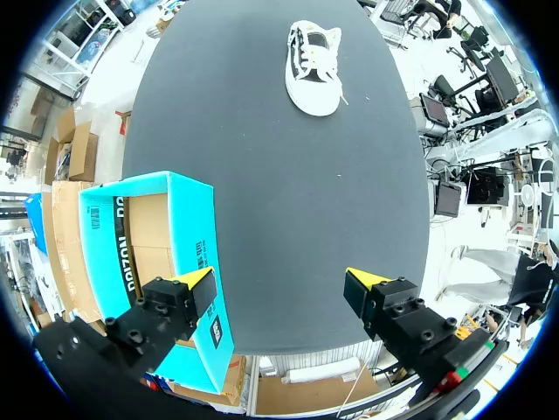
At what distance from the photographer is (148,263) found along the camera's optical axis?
0.302 m

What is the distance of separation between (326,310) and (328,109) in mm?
379

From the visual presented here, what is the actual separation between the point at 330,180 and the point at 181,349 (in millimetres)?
483

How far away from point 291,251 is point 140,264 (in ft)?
1.081

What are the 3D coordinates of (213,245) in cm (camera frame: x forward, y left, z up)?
(29.5, 11.6, -6.8)

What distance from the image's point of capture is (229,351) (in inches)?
10.82

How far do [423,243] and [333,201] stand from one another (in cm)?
25.2

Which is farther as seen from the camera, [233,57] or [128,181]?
[233,57]

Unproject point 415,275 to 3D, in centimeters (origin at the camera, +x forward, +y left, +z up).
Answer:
(32.5, -31.3, -16.2)

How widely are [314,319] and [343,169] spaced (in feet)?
0.988

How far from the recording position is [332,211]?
1.040ft

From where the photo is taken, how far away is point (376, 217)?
320mm

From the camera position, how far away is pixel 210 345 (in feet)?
0.655

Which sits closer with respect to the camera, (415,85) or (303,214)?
(303,214)

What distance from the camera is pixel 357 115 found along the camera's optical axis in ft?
1.036

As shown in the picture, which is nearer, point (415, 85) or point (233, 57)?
point (233, 57)

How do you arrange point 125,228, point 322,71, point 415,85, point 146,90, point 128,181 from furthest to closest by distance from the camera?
point 415,85, point 146,90, point 125,228, point 322,71, point 128,181

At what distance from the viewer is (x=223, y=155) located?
12.23 inches

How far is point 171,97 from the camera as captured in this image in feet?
1.002

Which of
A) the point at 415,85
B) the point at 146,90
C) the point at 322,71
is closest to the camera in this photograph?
the point at 322,71

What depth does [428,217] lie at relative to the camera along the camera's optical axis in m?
0.324

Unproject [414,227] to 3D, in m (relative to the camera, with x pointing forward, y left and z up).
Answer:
(0.323, -0.288, -0.046)

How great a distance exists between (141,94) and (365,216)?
23.57 inches
